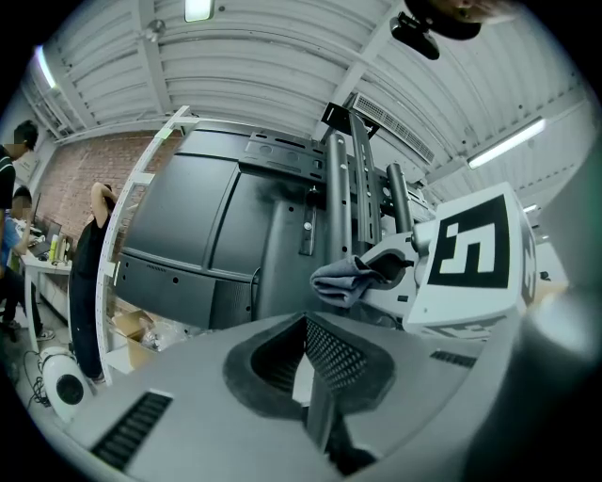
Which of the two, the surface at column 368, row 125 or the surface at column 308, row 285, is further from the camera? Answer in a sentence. The farther one is the surface at column 368, row 125.
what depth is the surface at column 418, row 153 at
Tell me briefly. About 123.3 centimeters from the camera.
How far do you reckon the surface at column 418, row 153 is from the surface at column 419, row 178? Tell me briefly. About 43.5 centimeters.
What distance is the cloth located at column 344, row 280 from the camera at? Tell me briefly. 14.9 centimeters, roughly.
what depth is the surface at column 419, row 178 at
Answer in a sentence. It's about 154.6 centimeters away.
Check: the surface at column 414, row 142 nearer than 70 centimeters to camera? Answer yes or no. No
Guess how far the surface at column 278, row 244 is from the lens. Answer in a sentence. It's 30.3 centimeters away.
